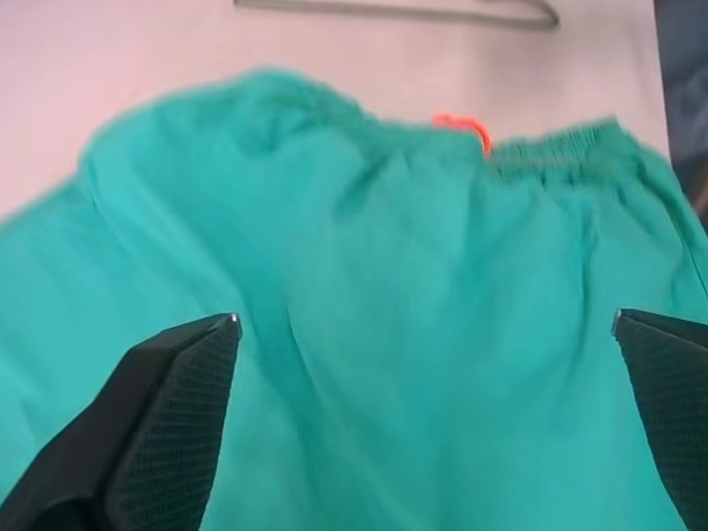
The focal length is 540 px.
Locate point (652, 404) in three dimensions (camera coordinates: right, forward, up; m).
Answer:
(0.051, 0.089, -0.024)

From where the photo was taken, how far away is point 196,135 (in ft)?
0.940

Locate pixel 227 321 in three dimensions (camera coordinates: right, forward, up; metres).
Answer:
(-0.023, 0.099, -0.010)

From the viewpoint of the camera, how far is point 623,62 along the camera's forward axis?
14.86 inches

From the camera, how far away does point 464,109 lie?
0.359m

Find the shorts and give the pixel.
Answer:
[399, 362]

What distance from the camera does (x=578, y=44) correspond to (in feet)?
1.286

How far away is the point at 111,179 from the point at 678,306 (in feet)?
0.892

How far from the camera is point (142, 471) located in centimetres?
6.5

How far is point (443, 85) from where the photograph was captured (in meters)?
0.376

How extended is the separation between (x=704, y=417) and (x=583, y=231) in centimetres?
17.1

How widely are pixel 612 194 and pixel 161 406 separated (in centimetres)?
23.9

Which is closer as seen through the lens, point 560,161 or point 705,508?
point 705,508

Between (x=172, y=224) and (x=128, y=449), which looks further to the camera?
(x=172, y=224)

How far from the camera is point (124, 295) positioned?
10.32 inches

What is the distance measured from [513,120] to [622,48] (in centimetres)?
12.0

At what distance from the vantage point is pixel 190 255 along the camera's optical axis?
10.17 inches

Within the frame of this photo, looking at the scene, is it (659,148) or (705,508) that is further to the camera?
(659,148)
